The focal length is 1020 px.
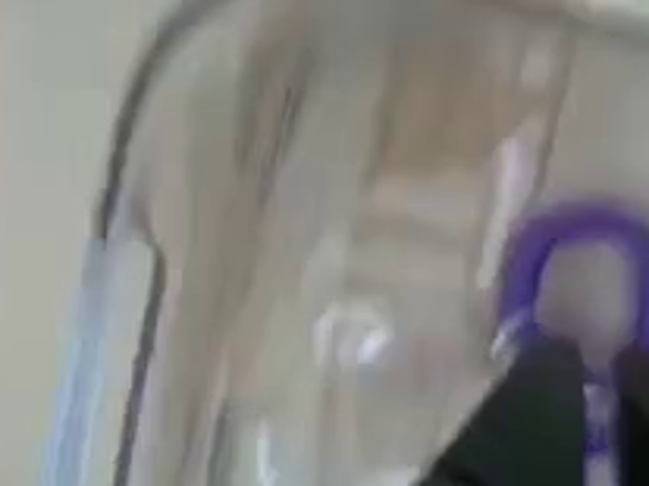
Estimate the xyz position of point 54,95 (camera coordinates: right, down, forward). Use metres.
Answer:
(-0.060, -0.034, 0.245)

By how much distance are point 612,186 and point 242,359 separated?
3.97 inches

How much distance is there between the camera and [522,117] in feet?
0.789

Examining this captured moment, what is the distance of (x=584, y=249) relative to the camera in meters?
0.248

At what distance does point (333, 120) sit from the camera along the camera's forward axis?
24.3cm

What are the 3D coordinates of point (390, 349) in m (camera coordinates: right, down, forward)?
(0.017, 0.027, 0.258)

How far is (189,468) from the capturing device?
26.9 cm

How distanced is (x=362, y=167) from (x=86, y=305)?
0.242ft

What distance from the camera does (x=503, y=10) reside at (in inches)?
9.23

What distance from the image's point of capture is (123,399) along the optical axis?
264 millimetres

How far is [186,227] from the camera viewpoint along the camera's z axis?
9.91 inches

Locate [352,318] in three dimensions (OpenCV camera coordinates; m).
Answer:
(0.008, 0.018, 0.256)

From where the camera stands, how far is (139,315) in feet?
0.846

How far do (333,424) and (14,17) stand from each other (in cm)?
12.2

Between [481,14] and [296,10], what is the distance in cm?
4.3

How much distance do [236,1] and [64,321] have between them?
0.087m

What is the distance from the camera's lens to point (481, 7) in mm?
234

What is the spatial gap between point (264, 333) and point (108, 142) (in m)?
0.058
